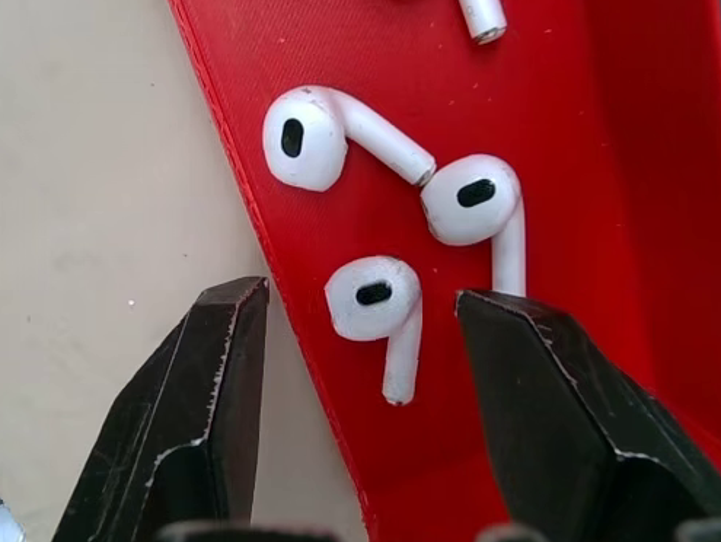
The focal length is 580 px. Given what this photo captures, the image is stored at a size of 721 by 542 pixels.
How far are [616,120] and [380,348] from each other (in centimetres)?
6.4

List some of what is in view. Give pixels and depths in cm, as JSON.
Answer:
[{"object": "red tray", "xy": [621, 207], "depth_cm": 11.9}]

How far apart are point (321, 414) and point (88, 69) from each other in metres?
0.082

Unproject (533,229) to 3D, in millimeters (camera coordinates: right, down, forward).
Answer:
(35, -8, 119)

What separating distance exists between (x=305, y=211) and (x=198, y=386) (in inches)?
2.08

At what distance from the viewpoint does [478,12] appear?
104 mm

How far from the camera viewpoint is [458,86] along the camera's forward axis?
110mm

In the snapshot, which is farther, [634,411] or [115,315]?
[115,315]

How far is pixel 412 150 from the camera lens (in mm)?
107

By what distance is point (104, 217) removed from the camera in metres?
0.108

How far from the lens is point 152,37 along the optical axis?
10.1cm

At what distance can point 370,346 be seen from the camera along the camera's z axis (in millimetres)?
119

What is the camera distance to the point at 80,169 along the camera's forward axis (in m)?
0.105

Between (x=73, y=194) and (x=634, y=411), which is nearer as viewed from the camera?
(x=634, y=411)

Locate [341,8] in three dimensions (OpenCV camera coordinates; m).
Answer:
(-0.004, -0.048, 0.105)

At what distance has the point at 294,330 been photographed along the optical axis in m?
0.118

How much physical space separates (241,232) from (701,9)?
84 mm
